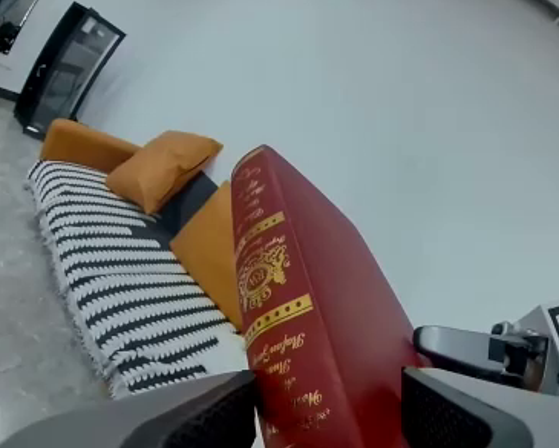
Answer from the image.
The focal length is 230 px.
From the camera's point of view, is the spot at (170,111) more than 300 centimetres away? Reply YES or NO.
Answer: NO
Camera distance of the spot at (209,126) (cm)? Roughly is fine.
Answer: The spot at (209,126) appears at a camera distance of 131 centimetres.
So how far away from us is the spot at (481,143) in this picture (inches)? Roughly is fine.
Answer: The estimated depth of the spot at (481,143) from the camera is 28 inches.
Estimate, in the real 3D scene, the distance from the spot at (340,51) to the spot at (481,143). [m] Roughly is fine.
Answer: The spot at (340,51) and the spot at (481,143) sit about 0.80 metres from each other.
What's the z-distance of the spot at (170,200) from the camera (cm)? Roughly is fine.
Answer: The z-distance from the camera to the spot at (170,200) is 118 centimetres.
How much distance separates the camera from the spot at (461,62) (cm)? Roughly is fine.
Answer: In camera coordinates, the spot at (461,62) has a depth of 75 centimetres.
